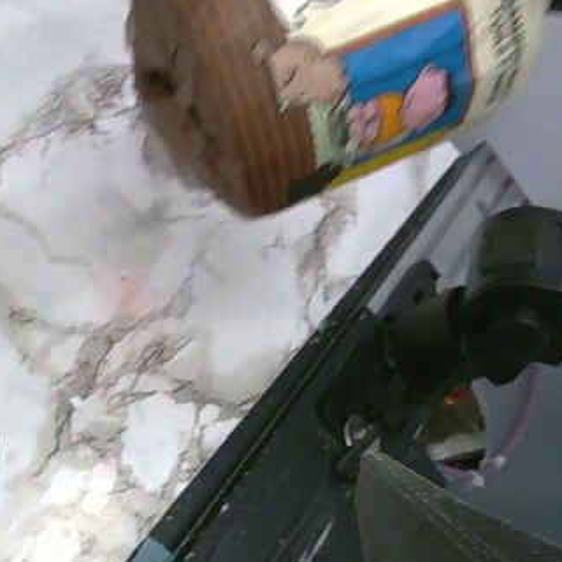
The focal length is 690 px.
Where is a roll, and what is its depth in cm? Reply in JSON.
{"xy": [294, 72], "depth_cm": 21.5}
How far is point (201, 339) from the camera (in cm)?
40.4
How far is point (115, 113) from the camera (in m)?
0.42
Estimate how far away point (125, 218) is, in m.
0.40
